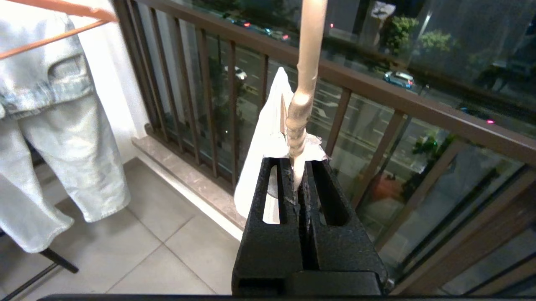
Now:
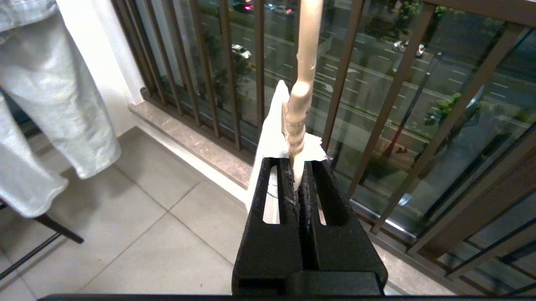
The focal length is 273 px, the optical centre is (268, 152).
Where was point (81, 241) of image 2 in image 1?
[76, 270]
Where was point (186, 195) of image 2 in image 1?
[181, 228]
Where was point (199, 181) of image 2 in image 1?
[194, 215]
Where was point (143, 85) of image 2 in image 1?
[147, 121]
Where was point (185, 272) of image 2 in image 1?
out of view
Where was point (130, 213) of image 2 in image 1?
[126, 244]
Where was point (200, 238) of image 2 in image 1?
[193, 272]
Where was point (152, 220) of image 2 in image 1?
[147, 252]
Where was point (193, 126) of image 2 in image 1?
[193, 164]
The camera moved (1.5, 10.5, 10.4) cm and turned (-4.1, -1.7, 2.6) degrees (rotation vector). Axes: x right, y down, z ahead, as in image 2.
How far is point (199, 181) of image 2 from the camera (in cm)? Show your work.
Same point in image 1: (194, 215)
Lens distortion: small
Corrected for the turn = (194, 215) rotated by (4.1, 1.7, -2.6) degrees = (206, 197)
Parallax in y = 197 - 181 = 16 px
Pixels from centre = 197 - 152 = 45 px
Depth = (focal length * move down - pixels from centre * move ahead) / parallax = (273 * 10.5 - 45 * 10.4) / 16 = (2866.5 - 468) / 16 = 2398.5 / 16 = 149.9 cm
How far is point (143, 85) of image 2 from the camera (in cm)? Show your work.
Same point in image 1: (147, 121)
Lens distortion: small
Corrected for the turn = (147, 121) rotated by (4.1, 1.7, -2.6) degrees = (154, 107)
Parallax in y = 107 - 85 = 22 px
Pixels from centre = 107 - 152 = -45 px
Depth = (focal length * move down - pixels from centre * move ahead) / parallax = (273 * 10.5 - (-45) * 10.4) / 22 = (2866.5 - (-468)) / 22 = 3334.5 / 22 = 151.6 cm
